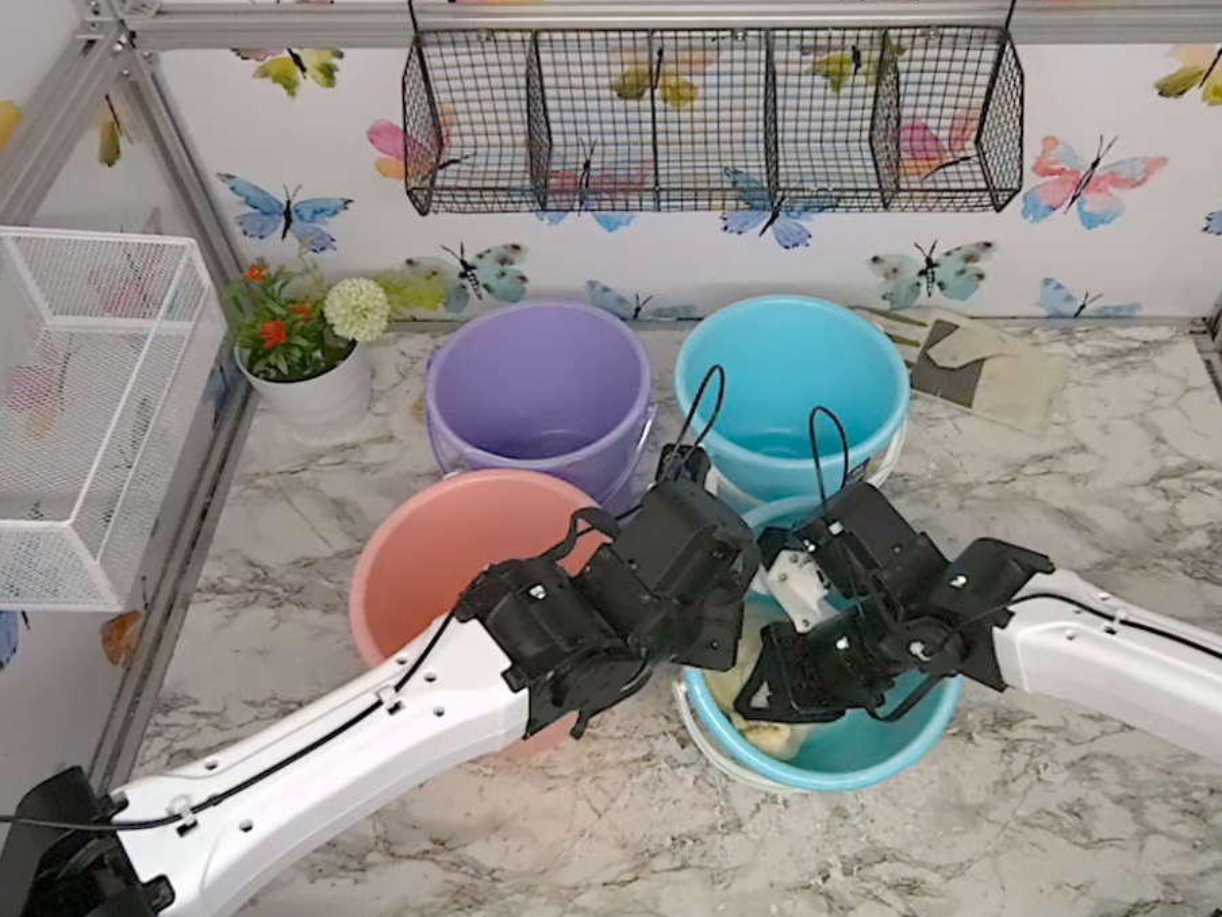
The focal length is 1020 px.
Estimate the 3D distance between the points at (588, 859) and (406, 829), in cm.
15.8
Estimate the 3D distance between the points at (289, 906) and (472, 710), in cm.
47.6
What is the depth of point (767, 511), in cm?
78.1
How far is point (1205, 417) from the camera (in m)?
1.152
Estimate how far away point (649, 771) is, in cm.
89.4
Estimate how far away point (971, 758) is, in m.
0.902
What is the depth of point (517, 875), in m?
0.841
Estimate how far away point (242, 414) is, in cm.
121.4
